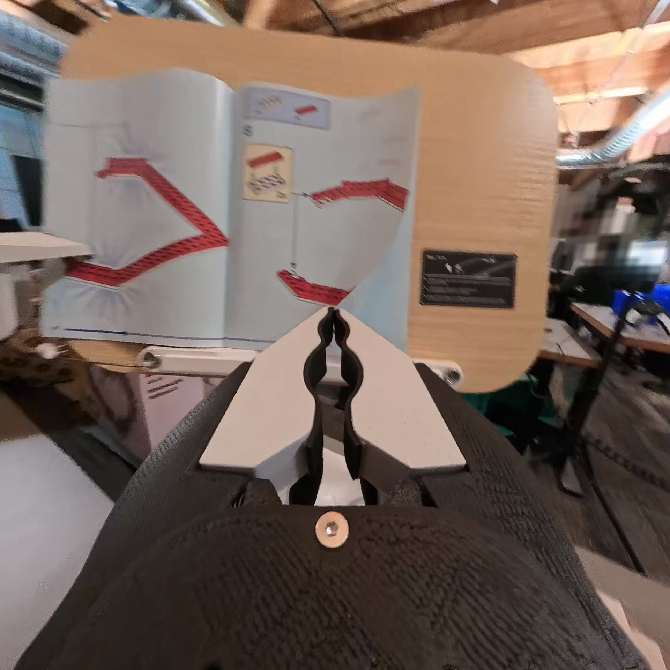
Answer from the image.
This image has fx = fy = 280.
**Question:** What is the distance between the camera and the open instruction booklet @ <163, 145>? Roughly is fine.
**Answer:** 18 cm

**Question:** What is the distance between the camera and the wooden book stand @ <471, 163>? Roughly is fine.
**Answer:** 19 cm

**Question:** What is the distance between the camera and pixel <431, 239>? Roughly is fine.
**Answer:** 19 cm

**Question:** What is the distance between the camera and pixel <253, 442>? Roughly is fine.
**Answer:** 7 cm

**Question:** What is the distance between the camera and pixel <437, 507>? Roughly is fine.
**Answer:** 6 cm

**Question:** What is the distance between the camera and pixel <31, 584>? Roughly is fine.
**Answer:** 20 cm

